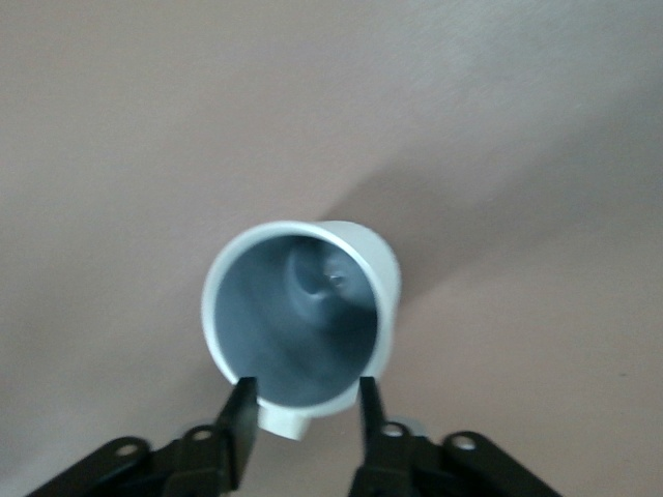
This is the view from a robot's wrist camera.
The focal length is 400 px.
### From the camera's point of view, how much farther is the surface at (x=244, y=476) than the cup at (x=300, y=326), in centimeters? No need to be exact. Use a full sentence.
With the cup at (x=300, y=326) set to zero depth, the surface at (x=244, y=476) sits at 7 centimetres.

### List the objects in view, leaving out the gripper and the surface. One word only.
Cup

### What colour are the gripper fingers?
The gripper fingers are black.

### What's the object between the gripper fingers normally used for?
It's a cup, normally used for drinking from.

